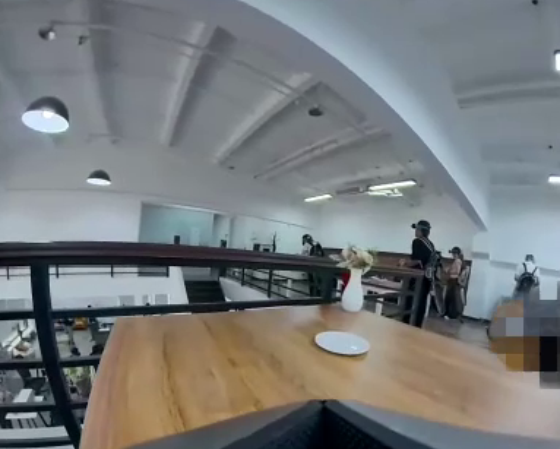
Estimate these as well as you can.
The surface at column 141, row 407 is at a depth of 23.6 cm.
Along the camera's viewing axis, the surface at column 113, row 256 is 69.5 cm out.
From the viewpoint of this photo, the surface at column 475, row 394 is 25.8 cm away.
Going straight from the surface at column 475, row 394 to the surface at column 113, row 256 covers 110.8 cm.
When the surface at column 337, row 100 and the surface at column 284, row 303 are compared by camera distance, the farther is the surface at column 337, row 100.
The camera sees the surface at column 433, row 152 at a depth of 192.1 cm.
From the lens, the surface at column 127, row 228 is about 556.6 cm away.
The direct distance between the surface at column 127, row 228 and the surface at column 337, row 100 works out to 569.0 cm.
